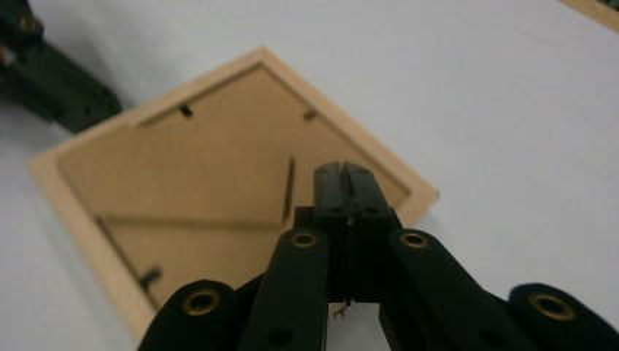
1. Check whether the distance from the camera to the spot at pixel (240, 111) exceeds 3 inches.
Yes.
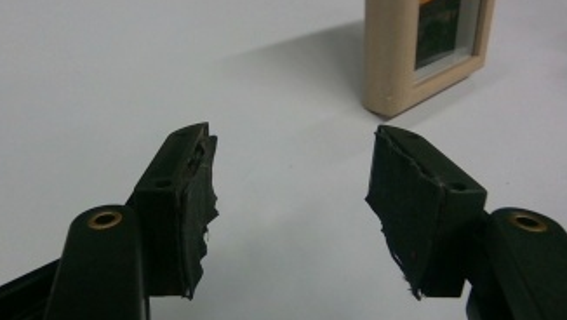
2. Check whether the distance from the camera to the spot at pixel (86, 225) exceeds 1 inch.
Yes.
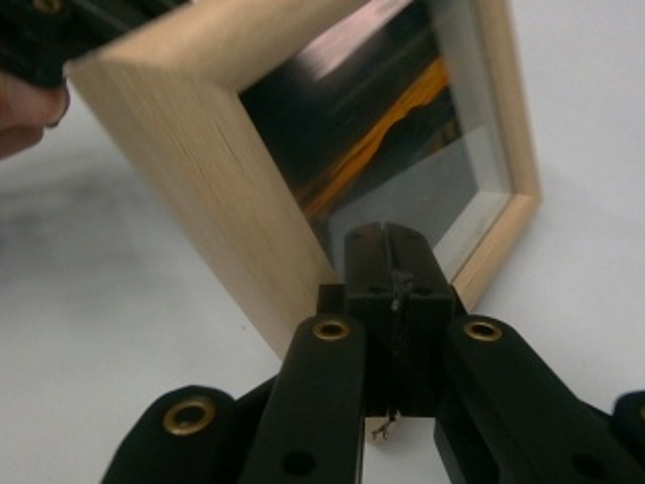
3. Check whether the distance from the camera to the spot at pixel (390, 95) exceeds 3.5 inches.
Yes.
